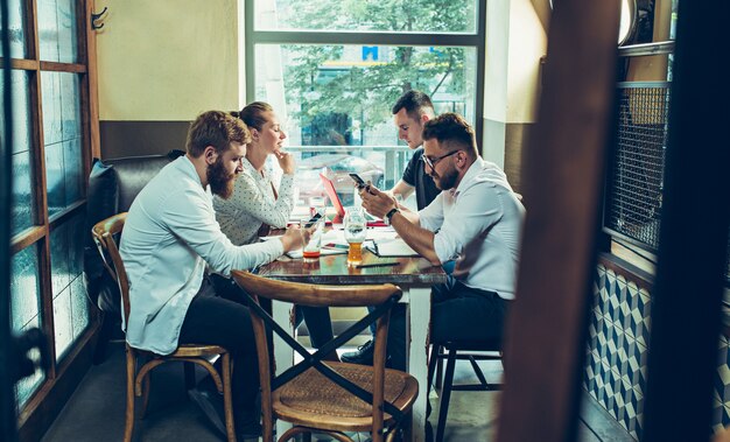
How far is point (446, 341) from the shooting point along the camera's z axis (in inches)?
117

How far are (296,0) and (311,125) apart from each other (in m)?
0.71

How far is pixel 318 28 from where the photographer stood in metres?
4.61

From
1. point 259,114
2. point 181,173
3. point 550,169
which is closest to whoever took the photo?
point 550,169

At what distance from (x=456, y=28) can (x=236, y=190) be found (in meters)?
1.86

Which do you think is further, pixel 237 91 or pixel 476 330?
pixel 237 91

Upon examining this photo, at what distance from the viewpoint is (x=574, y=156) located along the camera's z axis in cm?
21

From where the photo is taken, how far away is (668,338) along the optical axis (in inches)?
8.9

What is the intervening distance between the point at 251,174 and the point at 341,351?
1.10 meters

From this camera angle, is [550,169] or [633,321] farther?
[633,321]

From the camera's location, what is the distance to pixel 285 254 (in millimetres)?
3102

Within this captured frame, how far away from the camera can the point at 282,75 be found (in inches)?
181

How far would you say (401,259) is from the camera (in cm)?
300

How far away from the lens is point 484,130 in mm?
4676

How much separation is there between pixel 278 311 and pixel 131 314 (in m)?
0.56

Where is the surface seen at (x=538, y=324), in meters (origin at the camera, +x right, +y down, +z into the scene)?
(0.05, 0.03, 0.21)

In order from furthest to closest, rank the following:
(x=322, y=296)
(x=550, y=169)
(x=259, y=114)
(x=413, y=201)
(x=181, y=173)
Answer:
(x=413, y=201) > (x=259, y=114) > (x=181, y=173) > (x=322, y=296) > (x=550, y=169)

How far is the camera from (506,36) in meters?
4.23

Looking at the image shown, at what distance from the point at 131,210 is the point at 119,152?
4.59 feet

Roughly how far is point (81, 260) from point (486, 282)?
2060 mm

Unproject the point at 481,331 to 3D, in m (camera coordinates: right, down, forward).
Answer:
(0.43, 0.41, 2.96)

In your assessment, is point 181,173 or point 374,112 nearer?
point 181,173

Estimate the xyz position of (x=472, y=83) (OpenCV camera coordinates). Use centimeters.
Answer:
(63, -81, 470)
